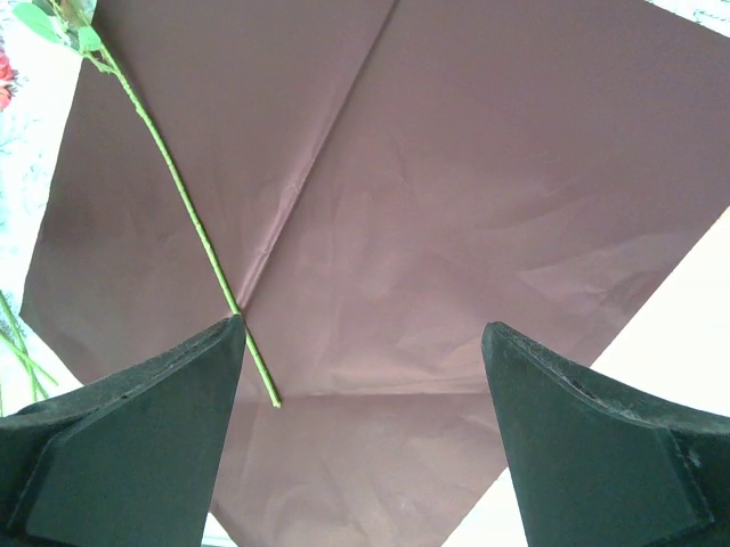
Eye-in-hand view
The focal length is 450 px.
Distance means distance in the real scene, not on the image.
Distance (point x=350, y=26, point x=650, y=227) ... 10.0 in
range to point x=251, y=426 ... 17.4 in
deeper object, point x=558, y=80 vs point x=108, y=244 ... point x=108, y=244
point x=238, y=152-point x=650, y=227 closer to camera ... point x=650, y=227
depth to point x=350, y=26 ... 13.2 in
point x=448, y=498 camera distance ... 14.8 in
